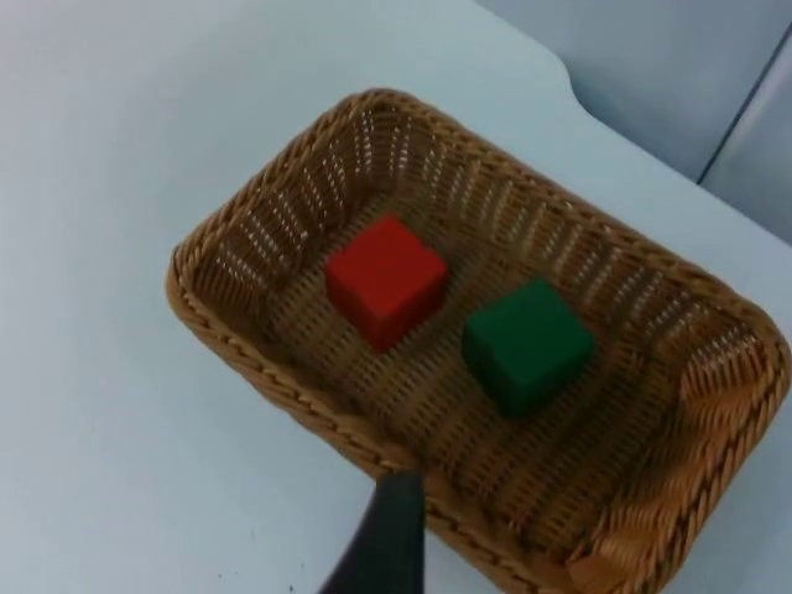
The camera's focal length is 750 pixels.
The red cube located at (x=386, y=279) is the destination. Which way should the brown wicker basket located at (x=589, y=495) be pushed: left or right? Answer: left
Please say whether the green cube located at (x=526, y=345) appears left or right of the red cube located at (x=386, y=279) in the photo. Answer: right
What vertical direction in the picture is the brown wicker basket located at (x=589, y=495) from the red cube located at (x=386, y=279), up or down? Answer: down
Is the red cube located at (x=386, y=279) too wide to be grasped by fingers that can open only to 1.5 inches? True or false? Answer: True.
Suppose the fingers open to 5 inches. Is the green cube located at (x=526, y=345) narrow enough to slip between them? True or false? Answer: True.
